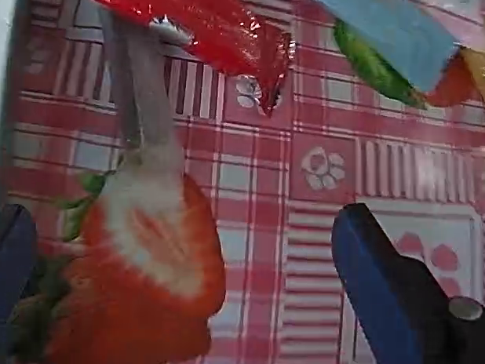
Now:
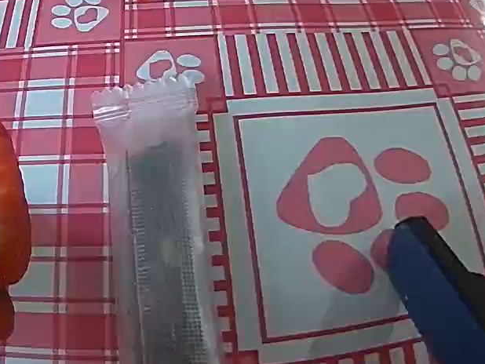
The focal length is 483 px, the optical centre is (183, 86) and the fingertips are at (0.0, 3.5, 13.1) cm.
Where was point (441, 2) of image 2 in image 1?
out of view
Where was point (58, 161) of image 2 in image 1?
[246, 228]
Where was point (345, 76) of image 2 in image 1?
[427, 188]
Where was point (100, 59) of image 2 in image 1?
[276, 145]
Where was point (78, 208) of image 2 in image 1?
[259, 265]
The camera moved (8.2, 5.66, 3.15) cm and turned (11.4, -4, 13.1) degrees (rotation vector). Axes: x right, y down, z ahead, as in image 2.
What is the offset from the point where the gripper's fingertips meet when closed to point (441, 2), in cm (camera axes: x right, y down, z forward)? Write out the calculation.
Match in image 1: out of view, so can't triangulate
Depth by eye ≈ 16.0 cm
Right of the camera ≈ 9.6 cm
Down from the camera ≈ -3.1 cm
Offset = (right, down, depth) − fingertips = (9.6, -3.1, 16.0) − (0.0, 3.5, 13.1) = (9.6, -6.6, 2.9) cm
If I closed now, would that point be between the fingertips? no
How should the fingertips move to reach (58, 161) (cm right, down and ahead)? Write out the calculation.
Match in image 1: (246, 228)
Lens distortion: small
Corrected for the turn = (246, 228) rotated by (-11.4, 4, -13.1) degrees = (332, 318)
Disparity in x = 332 − 58 = 274 px
Pixels from centre = 332 − 183 = 149 px
Depth = (focal length × move right − pixels from centre × move ahead) / disparity = (483 × 8.2 − 149 × 3.15) / 274 = (3960.6 − 469.35) / 274 = 3491.25 / 274 = 12.7 cm
Right of the camera = (x − centre x) × depth / focal length = (58 − 183) × 12.7 / 483 = -3.3 cm
Down from the camera = (y − centre y) × depth / focal length = (161 − 86) × 12.7 / 483 = 2.0 cm
Offset = (right, down, depth) − fingertips = (-3.3, 2.0, 12.7) − (0.0, 3.5, 13.1) = (-3.3, -1.5, -0.4) cm
If I closed now, would that point be between the fingertips? maybe
